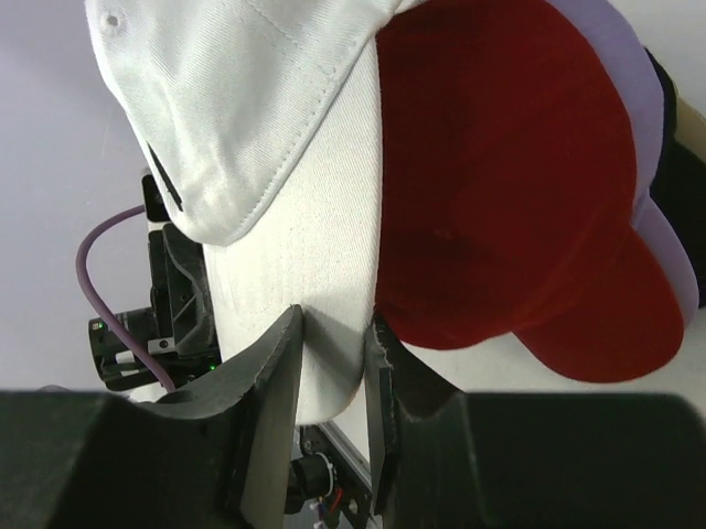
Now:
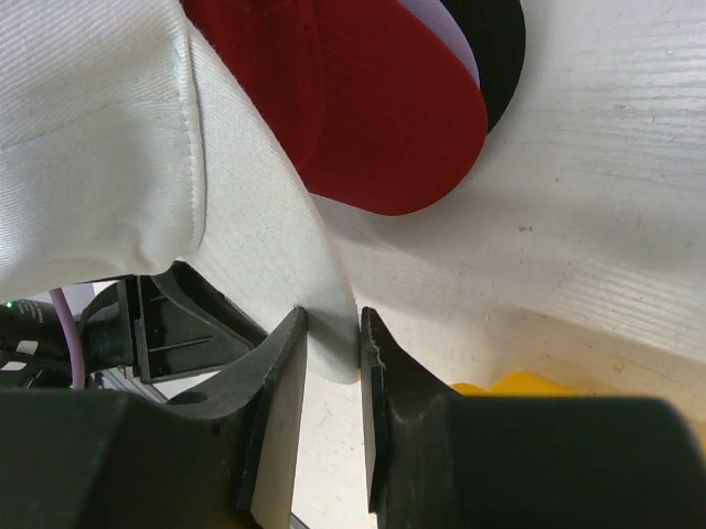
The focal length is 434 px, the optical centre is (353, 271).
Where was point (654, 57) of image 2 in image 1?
out of view
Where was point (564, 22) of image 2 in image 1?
out of view
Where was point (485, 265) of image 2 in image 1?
out of view
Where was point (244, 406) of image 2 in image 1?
on the gripper
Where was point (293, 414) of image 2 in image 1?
on the gripper
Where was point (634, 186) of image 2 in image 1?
out of view
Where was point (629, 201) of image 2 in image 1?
out of view
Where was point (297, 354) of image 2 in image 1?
on the gripper
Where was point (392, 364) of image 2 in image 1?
on the gripper
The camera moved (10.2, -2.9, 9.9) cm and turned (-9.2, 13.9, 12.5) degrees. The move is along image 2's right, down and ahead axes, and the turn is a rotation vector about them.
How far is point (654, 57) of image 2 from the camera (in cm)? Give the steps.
Match in image 1: out of view, so can't triangulate
Estimated depth ≈ 16.3 cm
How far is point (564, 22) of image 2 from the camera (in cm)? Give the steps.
Match in image 1: out of view, so can't triangulate
Estimated depth ≈ 18.0 cm
